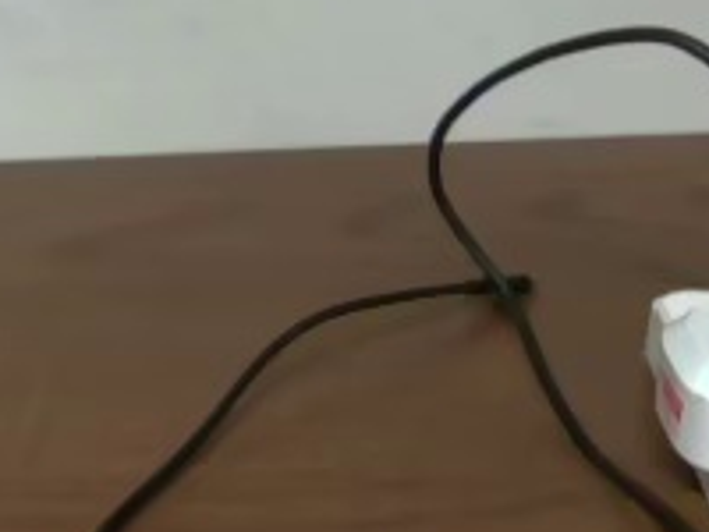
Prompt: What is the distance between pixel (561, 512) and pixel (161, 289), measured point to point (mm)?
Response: 213 mm

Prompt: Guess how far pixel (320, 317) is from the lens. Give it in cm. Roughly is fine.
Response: 47 cm

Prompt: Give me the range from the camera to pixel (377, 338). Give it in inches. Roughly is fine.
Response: 18 in

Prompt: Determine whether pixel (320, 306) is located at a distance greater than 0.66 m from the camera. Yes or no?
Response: no

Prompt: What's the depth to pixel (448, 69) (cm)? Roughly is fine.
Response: 60 cm

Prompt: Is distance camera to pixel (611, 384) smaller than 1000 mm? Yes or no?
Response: yes

